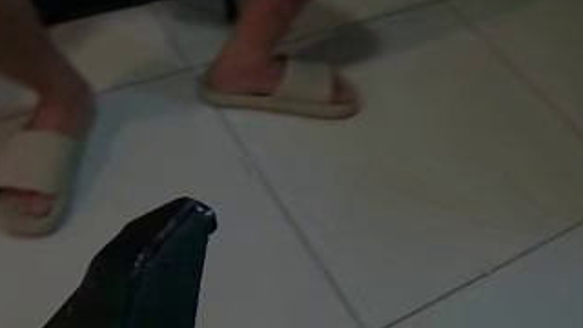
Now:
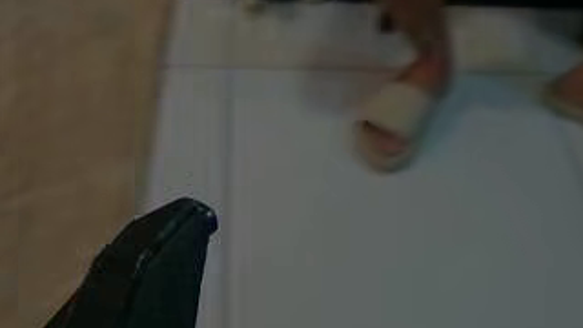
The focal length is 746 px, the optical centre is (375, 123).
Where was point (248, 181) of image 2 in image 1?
out of view
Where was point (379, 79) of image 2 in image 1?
[8, 128]
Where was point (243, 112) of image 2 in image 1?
out of view
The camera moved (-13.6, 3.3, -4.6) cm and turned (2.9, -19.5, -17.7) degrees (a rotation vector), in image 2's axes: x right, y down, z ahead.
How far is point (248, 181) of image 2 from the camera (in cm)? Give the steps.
Match in image 1: out of view, so can't triangulate
Estimated depth ≈ 100.8 cm
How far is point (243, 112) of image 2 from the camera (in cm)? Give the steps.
Match in image 1: out of view, so can't triangulate
Estimated depth ≈ 109.0 cm
